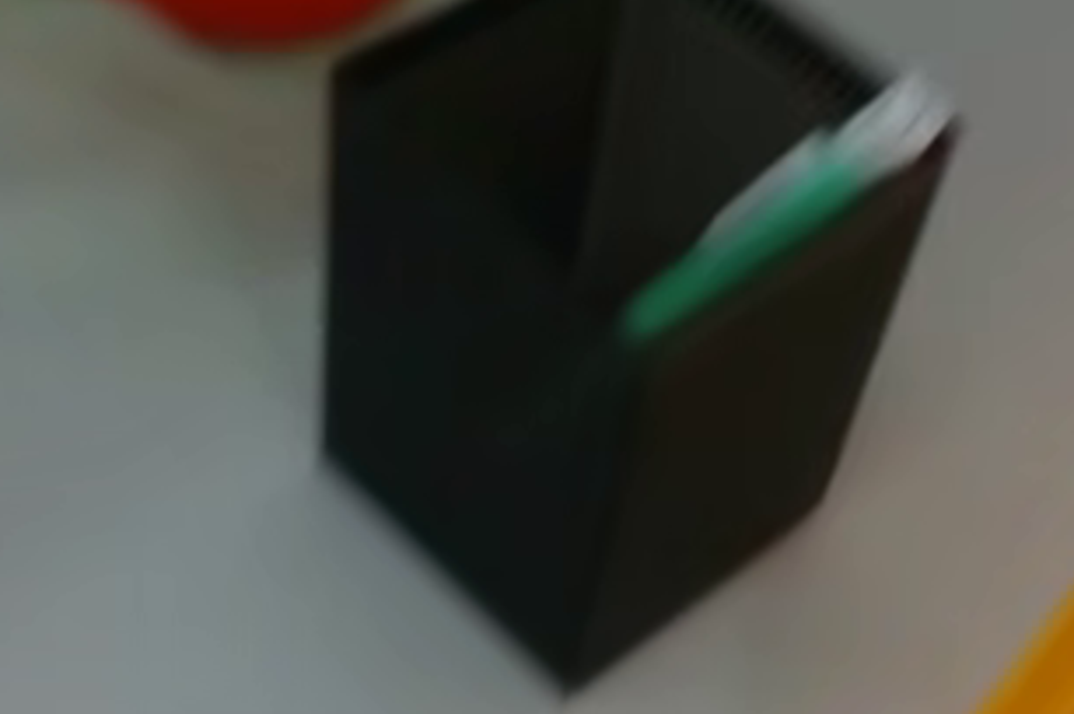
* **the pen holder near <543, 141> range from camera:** 38.0 cm
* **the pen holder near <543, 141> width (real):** 11.4 cm
